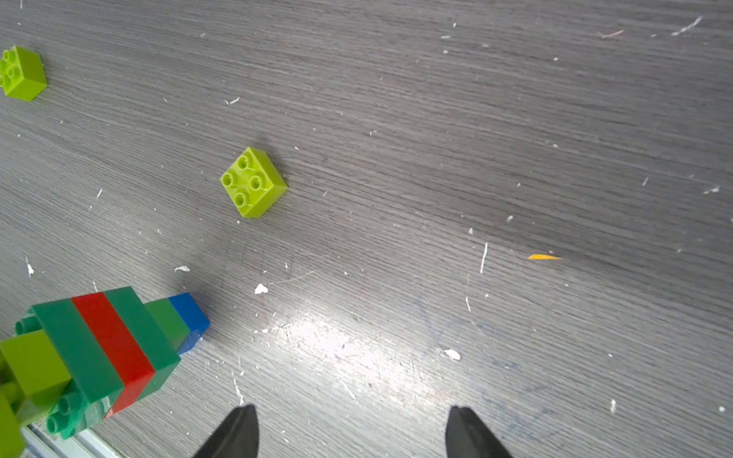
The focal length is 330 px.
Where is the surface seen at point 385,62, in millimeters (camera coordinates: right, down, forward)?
(12, -97, 211)

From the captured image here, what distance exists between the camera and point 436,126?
202 millimetres

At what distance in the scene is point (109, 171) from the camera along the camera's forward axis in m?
0.301

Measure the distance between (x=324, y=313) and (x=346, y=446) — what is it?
0.086m

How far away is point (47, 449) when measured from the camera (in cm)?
34.3

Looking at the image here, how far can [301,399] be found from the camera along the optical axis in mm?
237

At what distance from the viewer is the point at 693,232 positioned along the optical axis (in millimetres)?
162

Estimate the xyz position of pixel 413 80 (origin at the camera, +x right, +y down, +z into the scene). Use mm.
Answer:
(28, -84, 206)

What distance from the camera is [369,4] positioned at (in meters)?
0.214

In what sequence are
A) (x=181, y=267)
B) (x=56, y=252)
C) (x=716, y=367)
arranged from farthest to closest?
(x=56, y=252) → (x=181, y=267) → (x=716, y=367)

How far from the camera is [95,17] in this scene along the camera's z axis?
303mm

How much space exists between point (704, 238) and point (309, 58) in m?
0.238

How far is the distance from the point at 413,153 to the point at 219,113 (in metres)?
0.156

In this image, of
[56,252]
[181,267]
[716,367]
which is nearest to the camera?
[716,367]

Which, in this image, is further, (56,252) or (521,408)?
(56,252)

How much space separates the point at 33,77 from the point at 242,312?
30.8cm

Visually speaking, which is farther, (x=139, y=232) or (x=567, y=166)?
(x=139, y=232)

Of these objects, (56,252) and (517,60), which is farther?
(56,252)

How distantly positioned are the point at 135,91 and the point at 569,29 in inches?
12.83

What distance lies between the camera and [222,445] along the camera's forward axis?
0.244ft

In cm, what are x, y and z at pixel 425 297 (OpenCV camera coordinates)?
(3.6, 3.9, 20.6)

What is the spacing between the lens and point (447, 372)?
0.202m

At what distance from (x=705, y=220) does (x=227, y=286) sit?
0.945 feet
